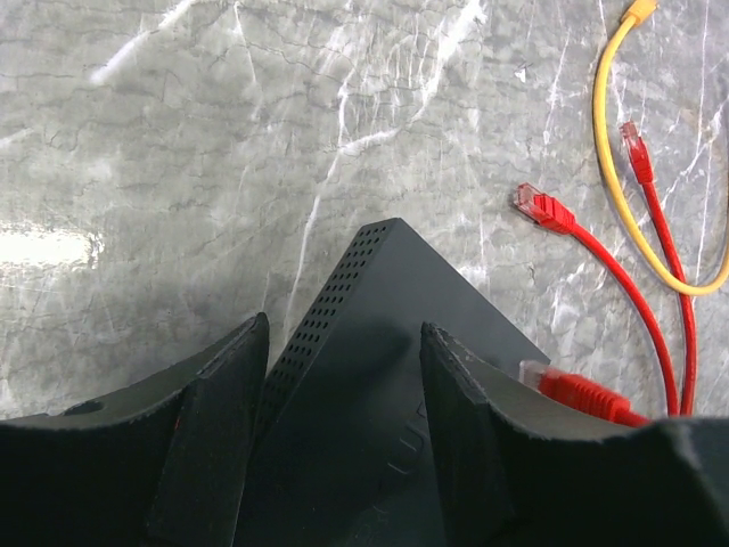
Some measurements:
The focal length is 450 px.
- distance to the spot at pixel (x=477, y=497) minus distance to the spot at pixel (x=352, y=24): -10.1cm
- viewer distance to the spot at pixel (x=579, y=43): 25.9cm
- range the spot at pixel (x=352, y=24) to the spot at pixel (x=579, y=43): 15.8cm
